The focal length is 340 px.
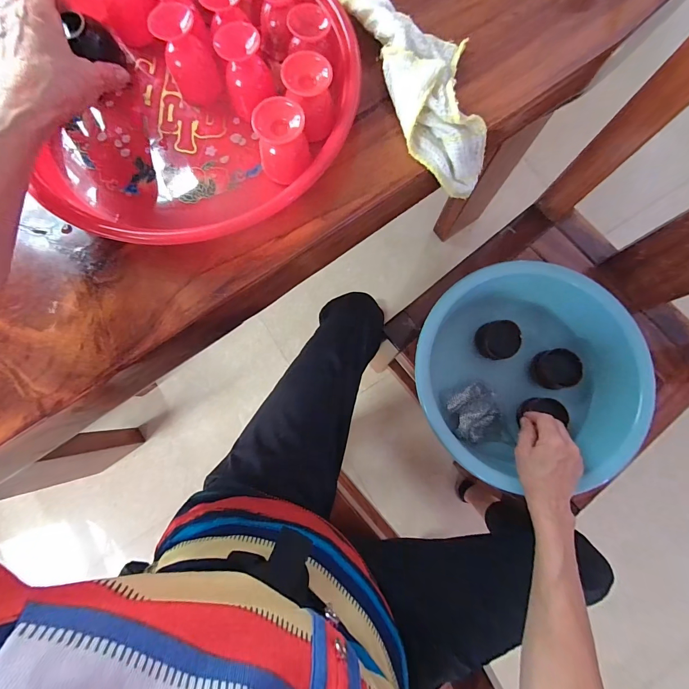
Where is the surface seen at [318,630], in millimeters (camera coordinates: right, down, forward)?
(-19, 207, 248)

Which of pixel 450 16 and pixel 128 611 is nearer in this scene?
pixel 128 611

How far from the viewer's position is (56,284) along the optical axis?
0.971 feet

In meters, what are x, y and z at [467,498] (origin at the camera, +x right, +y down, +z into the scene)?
(0.327, 0.408, 0.905)

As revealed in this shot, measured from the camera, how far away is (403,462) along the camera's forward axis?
0.951 metres

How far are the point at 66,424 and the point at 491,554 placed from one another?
604mm

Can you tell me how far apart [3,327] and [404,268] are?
3.055ft

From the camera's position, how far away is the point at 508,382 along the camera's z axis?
556 millimetres

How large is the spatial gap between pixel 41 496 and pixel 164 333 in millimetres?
1094

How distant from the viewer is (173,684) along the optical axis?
16.6 centimetres

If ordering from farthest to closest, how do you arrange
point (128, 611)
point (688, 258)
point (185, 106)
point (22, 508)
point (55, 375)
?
point (22, 508)
point (688, 258)
point (185, 106)
point (55, 375)
point (128, 611)

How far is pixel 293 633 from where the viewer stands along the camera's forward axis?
0.764ft

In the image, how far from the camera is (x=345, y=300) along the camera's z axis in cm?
56.3

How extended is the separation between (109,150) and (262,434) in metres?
0.354

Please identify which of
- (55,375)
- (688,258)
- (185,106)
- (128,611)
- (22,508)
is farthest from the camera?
(22,508)

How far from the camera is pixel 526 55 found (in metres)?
0.337

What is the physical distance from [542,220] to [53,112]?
692 mm

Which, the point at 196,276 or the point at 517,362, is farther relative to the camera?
the point at 517,362

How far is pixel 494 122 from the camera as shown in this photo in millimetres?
331

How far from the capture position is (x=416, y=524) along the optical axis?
92.8cm

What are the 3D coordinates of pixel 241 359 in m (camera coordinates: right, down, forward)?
(-0.313, 0.047, 1.036)

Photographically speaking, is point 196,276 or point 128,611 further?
point 196,276

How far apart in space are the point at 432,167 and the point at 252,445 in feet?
1.295
